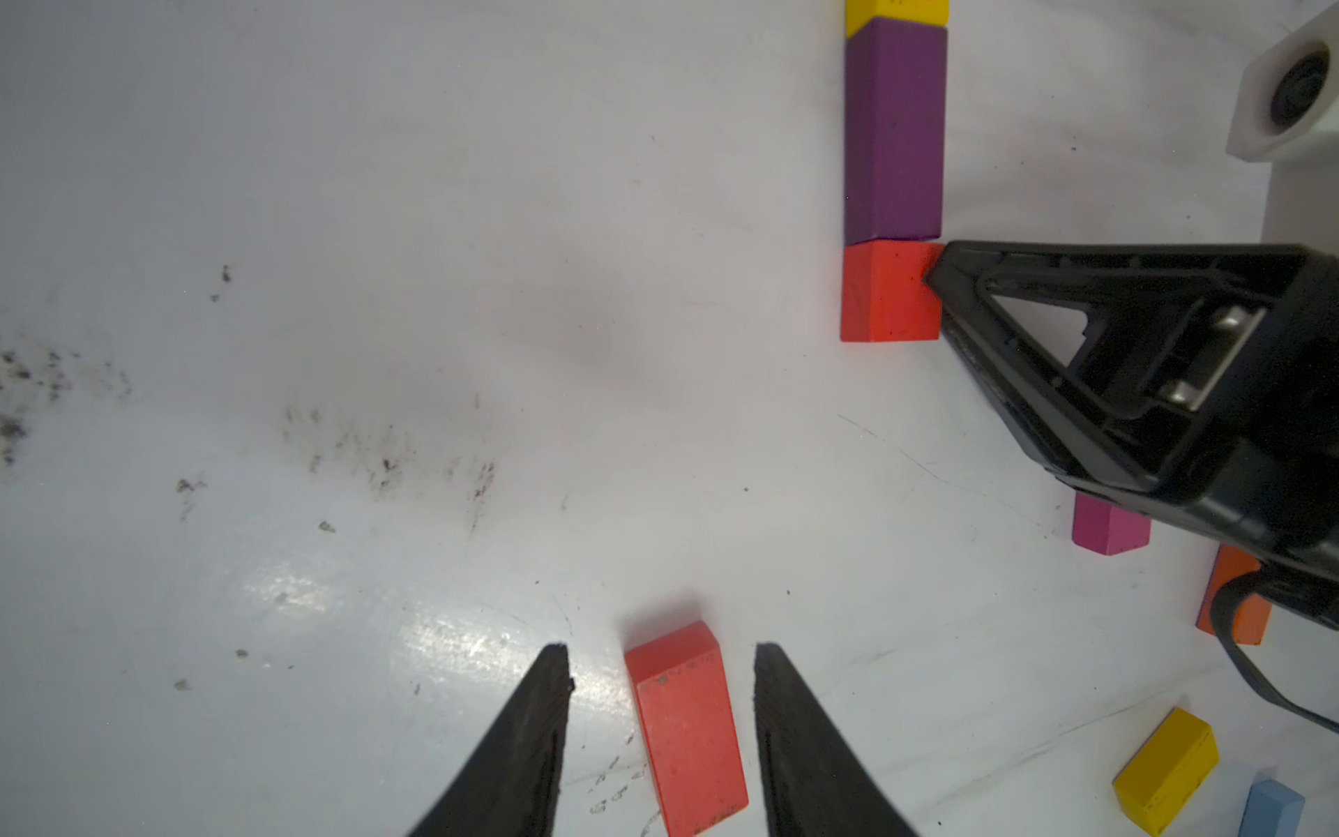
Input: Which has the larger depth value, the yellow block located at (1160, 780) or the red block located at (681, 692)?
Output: The yellow block
